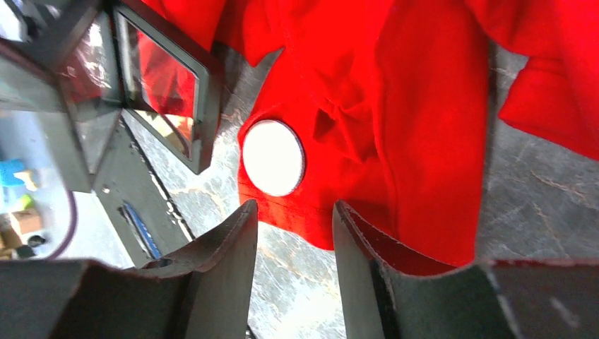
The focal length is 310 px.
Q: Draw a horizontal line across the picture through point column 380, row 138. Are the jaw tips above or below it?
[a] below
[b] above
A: [a] below
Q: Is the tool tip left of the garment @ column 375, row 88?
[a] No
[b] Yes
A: [b] Yes
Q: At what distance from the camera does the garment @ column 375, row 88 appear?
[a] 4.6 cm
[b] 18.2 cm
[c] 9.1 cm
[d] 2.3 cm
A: [c] 9.1 cm
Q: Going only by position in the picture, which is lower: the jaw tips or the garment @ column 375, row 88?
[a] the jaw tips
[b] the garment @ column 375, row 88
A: [a] the jaw tips
